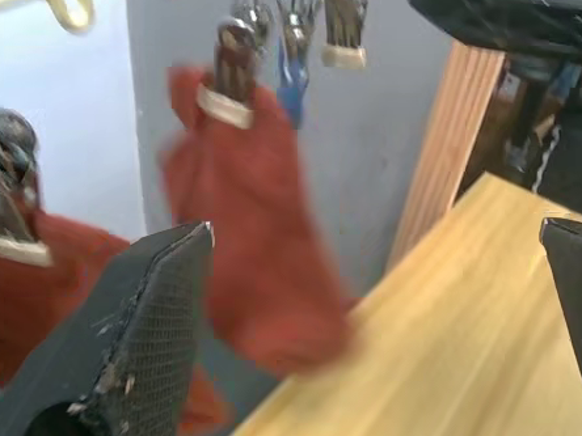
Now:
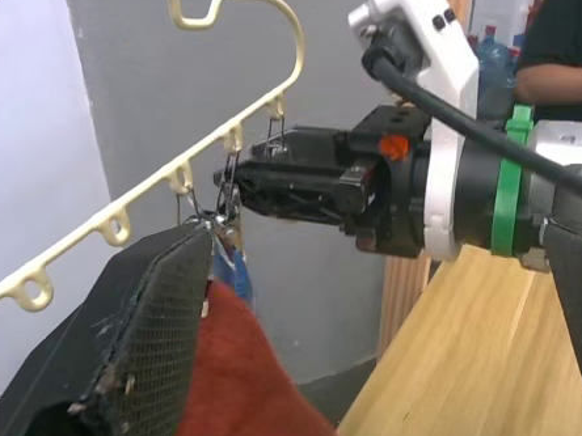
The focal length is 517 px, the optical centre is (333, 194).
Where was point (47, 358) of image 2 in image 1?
on the gripper
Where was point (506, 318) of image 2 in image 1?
[528, 253]
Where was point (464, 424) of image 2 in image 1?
[473, 341]
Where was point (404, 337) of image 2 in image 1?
[421, 251]
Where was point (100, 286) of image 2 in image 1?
on the gripper
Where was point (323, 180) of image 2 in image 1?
moved
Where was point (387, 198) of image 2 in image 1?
moved
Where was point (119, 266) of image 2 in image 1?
on the gripper
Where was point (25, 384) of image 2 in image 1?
on the gripper
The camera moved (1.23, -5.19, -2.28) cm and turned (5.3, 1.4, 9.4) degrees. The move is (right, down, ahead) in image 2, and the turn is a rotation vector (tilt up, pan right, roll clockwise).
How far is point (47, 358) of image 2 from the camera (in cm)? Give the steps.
Same point in image 1: it moves with the camera, so can't triangulate
Depth ≈ 6.3 cm
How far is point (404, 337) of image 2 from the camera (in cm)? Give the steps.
Same point in image 1: (421, 251)
Lens distortion: small
Without the rotation = (421, 251) rotated by (-5.3, -1.4, -9.4) degrees = (421, 285)
Disparity in y = 285 − 337 = -52 px
Pixels from centre = 285 − 194 = 91 px
Depth = (focal length × move down − pixels from centre × move ahead) / disparity = (517 × (-5.19) − 91 × (-2.28)) / (-52) = (-2683.23 − (-207.48)) / (-52) = -2475.75 / (-52) = 47.6 cm
